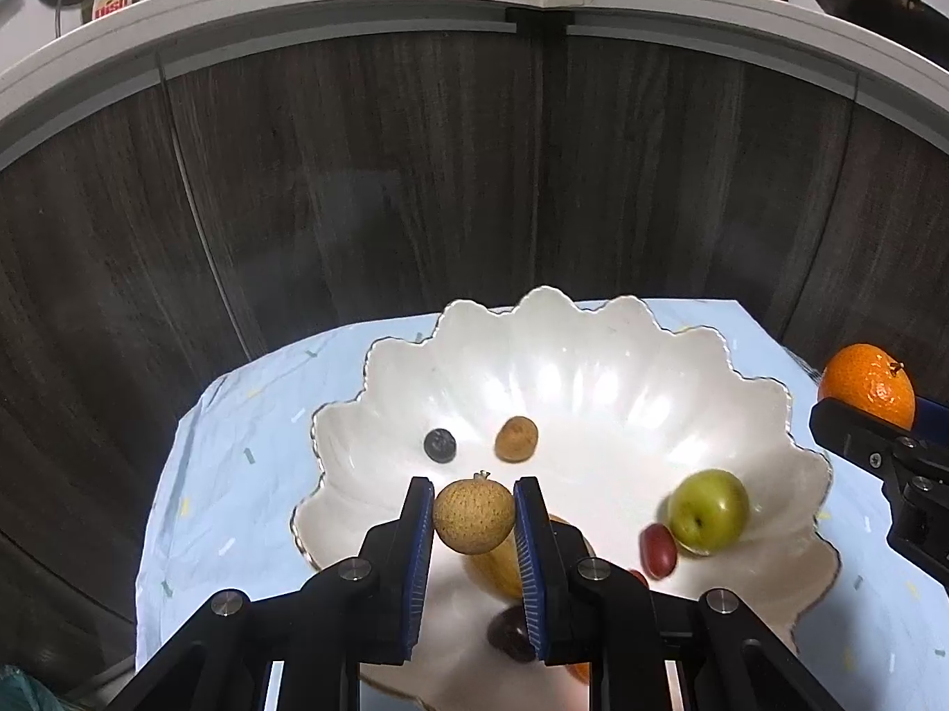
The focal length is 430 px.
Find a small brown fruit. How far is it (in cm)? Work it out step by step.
Pixel: (517, 439)
Endpoints: (509, 462), (524, 417)
Apparent size = √((524 - 509)² + (462 - 417)²) = 47 px
Actual size ≈ 3.0 cm
Depth = focal length · actual size / apparent size = 430 · 3.0 / 47 = 27.4 cm
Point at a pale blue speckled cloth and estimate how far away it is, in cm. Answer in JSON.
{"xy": [229, 465], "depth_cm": 26.3}
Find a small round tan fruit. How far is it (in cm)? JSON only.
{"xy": [473, 515], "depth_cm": 10.4}
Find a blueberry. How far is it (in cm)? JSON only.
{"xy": [440, 446], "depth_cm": 25.8}
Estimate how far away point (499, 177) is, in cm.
50.8
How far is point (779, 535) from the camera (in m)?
0.178
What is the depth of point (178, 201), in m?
0.267
